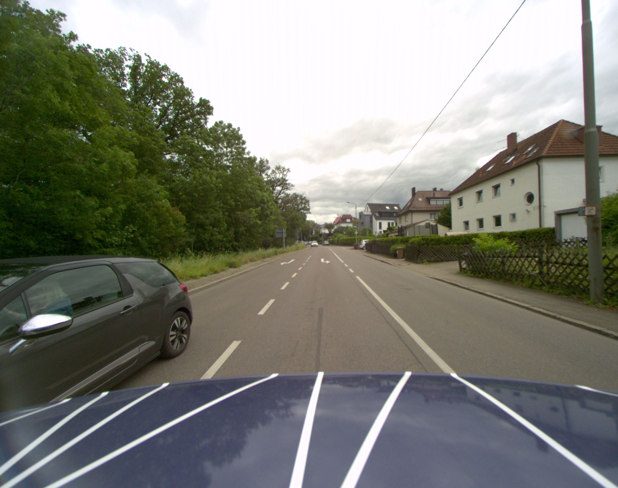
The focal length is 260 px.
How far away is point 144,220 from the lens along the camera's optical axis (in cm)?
1567

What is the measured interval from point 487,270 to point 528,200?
598 inches

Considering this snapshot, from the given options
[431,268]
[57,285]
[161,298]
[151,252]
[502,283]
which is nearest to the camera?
[57,285]

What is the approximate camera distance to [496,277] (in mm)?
8335

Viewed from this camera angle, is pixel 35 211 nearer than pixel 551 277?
No

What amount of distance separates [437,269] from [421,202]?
37.5 meters

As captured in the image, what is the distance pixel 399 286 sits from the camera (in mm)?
9079

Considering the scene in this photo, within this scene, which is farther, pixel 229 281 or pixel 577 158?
pixel 577 158

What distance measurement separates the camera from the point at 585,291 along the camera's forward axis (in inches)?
220

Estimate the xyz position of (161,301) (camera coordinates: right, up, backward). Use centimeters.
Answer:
(-193, -76, -350)

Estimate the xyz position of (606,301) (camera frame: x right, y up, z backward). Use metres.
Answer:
(6.11, -1.18, -4.98)

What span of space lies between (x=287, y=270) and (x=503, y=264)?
407 inches

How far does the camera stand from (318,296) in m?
7.81

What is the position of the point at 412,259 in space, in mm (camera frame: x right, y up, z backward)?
(6960, -1002, -16938)

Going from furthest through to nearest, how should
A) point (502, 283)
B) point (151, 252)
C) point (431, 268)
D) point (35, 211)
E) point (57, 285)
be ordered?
point (151, 252)
point (431, 268)
point (35, 211)
point (502, 283)
point (57, 285)

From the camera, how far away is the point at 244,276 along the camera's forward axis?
13.5 m

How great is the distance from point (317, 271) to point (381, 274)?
3372 mm

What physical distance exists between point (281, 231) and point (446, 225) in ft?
78.3

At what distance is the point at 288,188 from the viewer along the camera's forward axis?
2558 inches

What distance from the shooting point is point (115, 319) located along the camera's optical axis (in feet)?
9.12

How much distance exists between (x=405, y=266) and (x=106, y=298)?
1498 centimetres

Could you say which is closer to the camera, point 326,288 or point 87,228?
point 326,288

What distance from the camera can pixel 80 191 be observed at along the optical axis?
11.6 m
